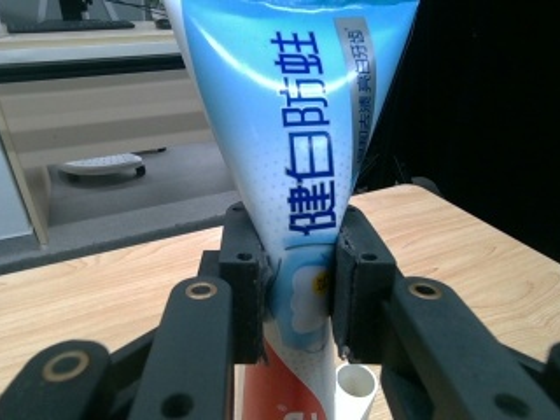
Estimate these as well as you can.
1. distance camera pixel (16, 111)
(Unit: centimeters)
117.0cm
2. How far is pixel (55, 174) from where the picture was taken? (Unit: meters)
1.960m
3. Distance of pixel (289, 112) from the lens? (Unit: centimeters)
8.0cm
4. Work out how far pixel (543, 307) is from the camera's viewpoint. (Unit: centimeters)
39.1cm
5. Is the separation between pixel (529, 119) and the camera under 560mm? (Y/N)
N
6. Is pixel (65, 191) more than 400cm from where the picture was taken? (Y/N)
N
